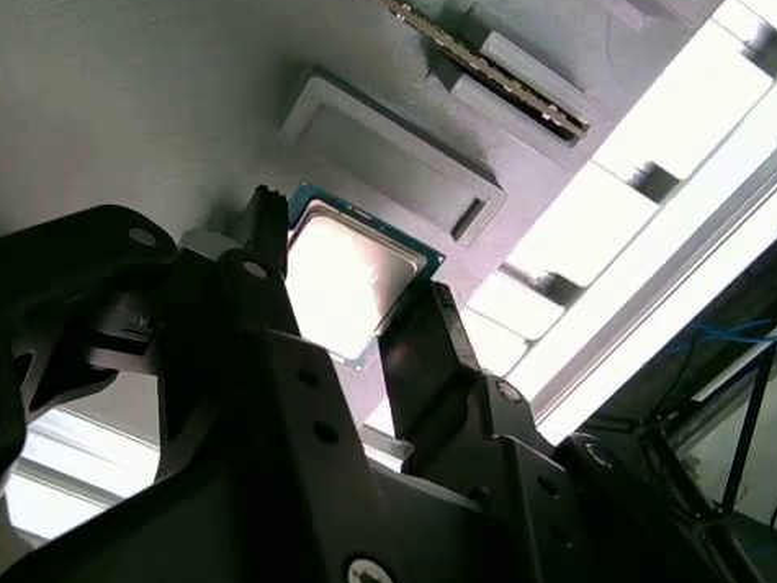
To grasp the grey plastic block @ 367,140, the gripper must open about 1.8 centimetres.
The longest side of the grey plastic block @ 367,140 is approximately 5.8 centimetres.
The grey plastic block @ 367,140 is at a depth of 15.9 centimetres.
